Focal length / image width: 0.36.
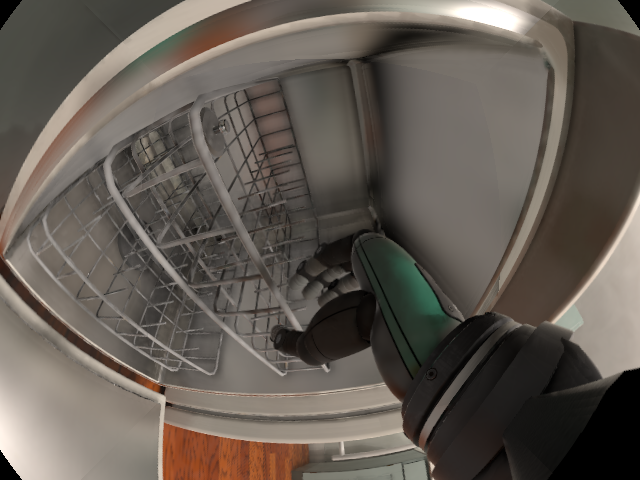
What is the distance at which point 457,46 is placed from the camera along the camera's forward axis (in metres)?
0.09

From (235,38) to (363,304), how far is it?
110 mm

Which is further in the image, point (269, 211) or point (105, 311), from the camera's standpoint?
point (269, 211)

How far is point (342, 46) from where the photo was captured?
0.334 ft

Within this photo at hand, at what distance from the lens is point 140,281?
1.287 ft

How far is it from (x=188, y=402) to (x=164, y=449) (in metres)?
0.22

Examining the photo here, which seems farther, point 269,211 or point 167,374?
point 269,211

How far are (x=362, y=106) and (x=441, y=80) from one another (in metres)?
0.35

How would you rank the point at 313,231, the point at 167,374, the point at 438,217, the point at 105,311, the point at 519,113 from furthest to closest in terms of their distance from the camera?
the point at 313,231 → the point at 167,374 → the point at 105,311 → the point at 438,217 → the point at 519,113

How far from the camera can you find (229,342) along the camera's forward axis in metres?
0.42

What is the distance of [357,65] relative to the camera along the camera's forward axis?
37.2cm

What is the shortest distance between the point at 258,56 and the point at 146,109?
65 millimetres

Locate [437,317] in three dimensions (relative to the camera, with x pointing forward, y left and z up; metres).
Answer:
(0.074, -0.043, -0.029)

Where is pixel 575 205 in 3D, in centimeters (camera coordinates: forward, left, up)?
(6.9, -14.0, 1.9)

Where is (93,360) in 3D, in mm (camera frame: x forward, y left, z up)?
(214, 384, -204)

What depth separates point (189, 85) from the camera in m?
0.08

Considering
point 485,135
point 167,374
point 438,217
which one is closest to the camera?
point 485,135

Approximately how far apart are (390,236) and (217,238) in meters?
0.52

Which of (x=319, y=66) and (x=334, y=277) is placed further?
(x=319, y=66)

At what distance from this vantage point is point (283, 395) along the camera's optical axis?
0.33 m

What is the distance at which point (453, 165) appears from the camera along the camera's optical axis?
0.552 feet

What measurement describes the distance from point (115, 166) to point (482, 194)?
2.012 ft

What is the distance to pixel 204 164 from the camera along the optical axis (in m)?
0.10
